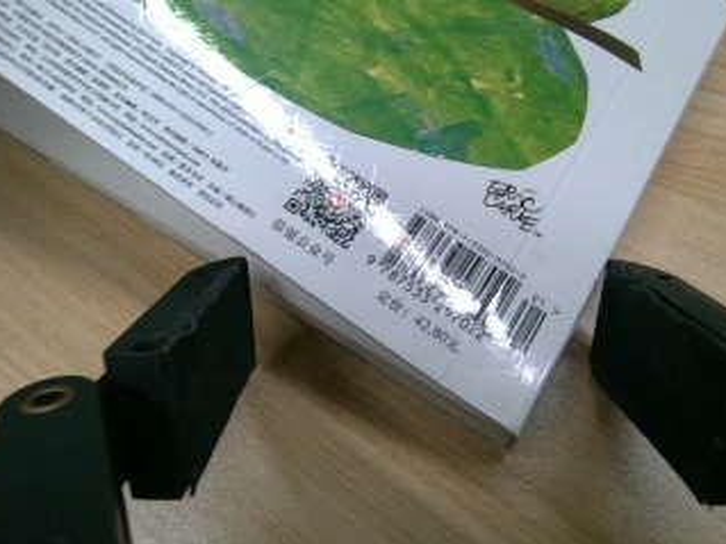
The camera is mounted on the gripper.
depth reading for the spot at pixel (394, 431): 10 cm
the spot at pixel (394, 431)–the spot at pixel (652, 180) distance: 9 cm
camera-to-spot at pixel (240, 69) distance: 11 cm
